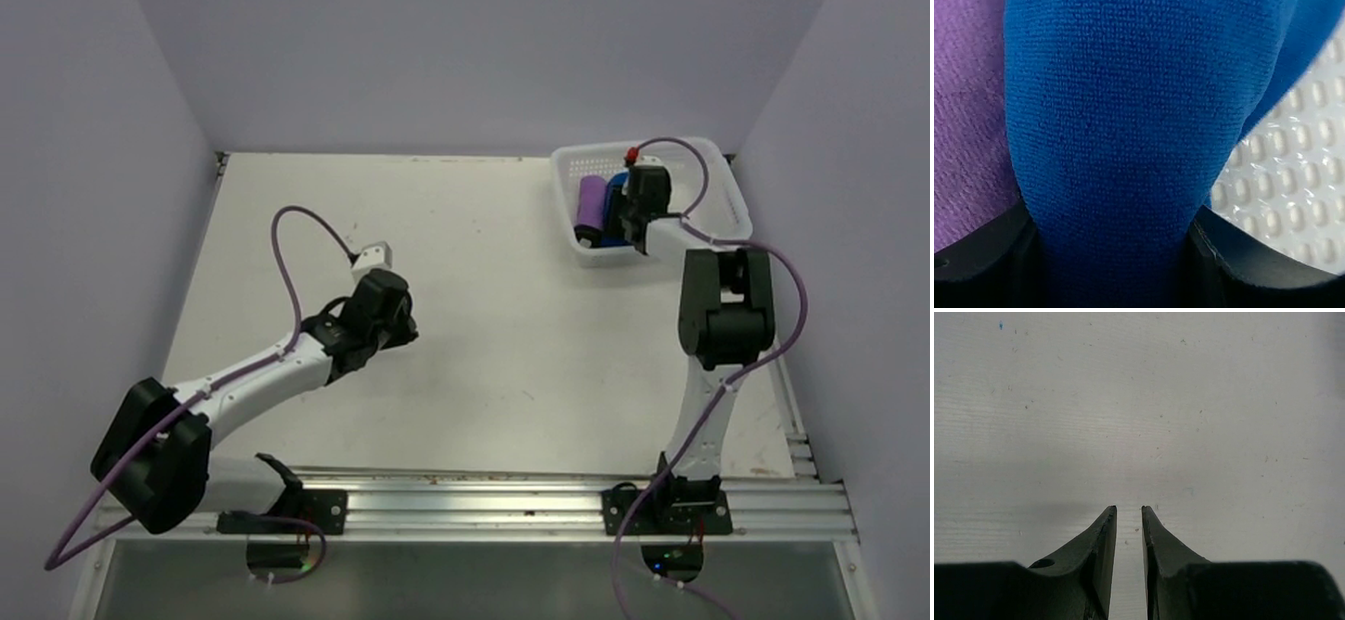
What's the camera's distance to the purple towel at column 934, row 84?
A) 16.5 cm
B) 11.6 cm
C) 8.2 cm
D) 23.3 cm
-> B)
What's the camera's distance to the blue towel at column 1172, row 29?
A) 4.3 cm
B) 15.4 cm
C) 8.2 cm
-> C)
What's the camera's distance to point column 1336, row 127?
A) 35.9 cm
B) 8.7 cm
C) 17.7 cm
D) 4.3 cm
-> C)
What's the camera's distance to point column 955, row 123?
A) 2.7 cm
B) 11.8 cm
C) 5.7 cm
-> B)
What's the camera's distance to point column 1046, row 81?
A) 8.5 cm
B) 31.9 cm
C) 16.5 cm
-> A)
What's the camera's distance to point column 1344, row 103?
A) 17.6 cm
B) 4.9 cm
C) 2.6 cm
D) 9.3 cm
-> A)
